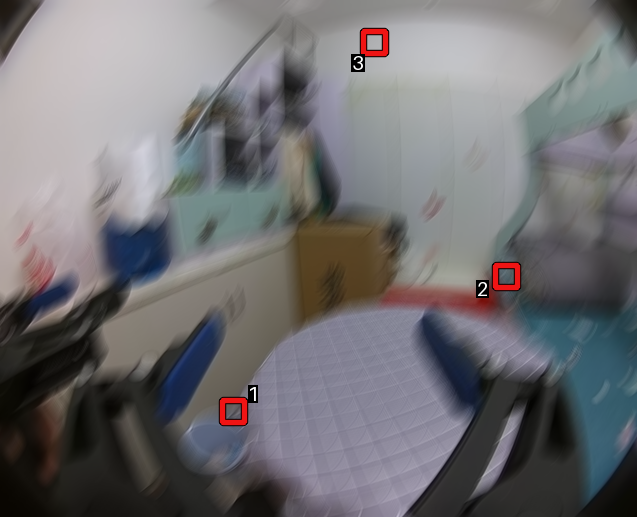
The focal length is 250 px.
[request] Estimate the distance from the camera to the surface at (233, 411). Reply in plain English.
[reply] The surface at (233, 411) sits 92.3 cm from the camera.
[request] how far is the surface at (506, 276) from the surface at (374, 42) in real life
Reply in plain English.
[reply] Taking depth into account, the surface at (374, 42) and the surface at (506, 276) are 206.3 cm apart.
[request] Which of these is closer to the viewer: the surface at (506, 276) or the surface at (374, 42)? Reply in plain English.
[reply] Comparing the surface at (506, 276) and the surface at (374, 42), the smaller distance from the camera belongs to the surface at (506, 276).
